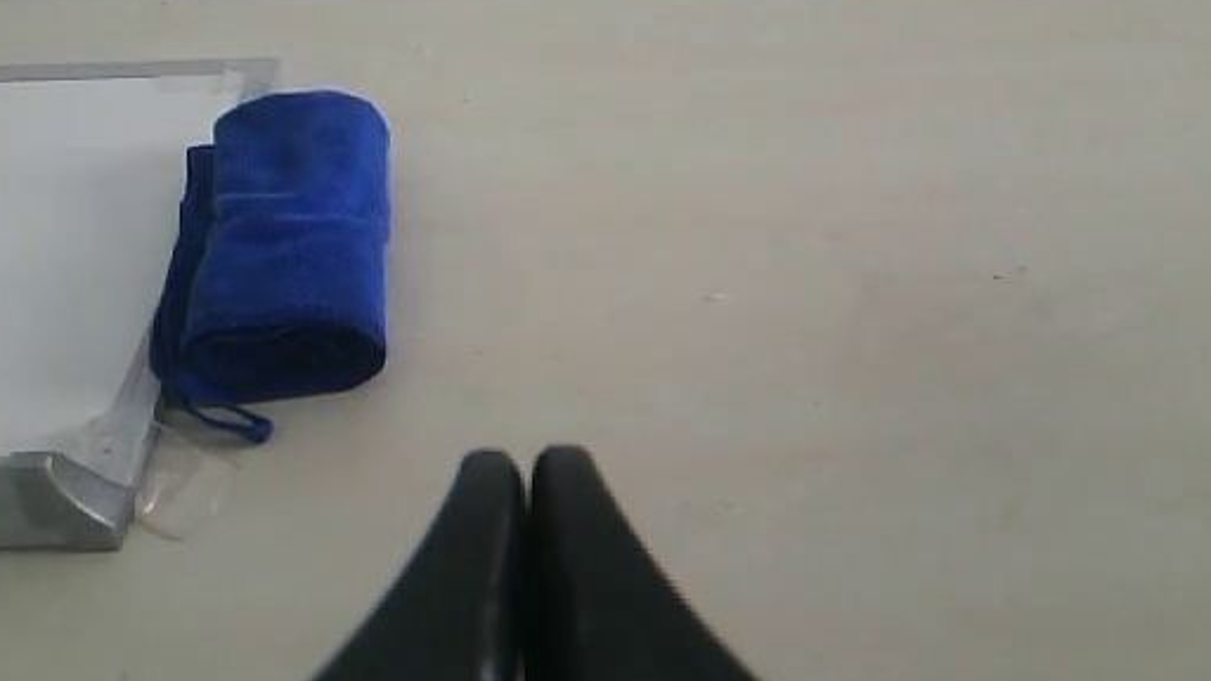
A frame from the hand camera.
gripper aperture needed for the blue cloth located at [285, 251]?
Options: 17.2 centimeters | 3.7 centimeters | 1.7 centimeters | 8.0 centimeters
8.0 centimeters
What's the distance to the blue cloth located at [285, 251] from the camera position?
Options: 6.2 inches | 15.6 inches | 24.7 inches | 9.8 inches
15.6 inches
